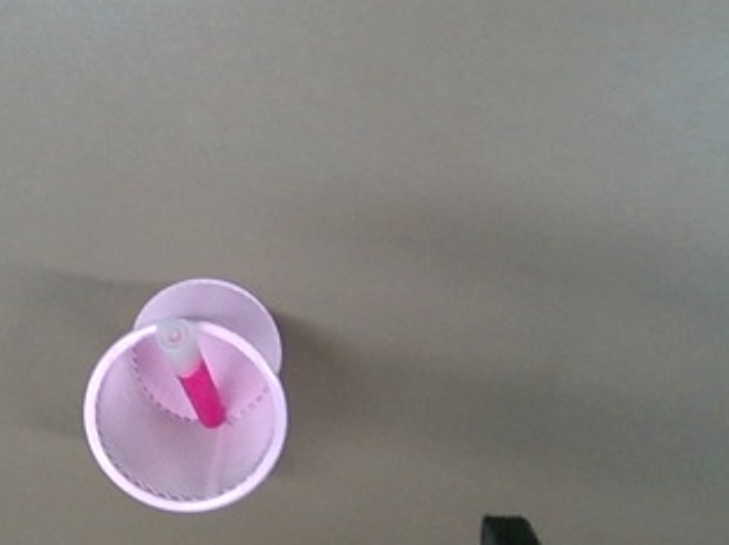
the point at (390, 215) distance from the pink cup seen at (187, 427) - 0.16m
the pink cup seen at (187, 427) depth (from camera) - 0.48m
measured depth of the point at (194, 108) - 0.47m
depth to the point at (98, 383) - 0.40m
camera-to-point at (480, 206) distance - 0.49m
the point at (203, 515) depth from viewpoint - 0.51m
the point at (178, 73) depth estimate - 0.46m
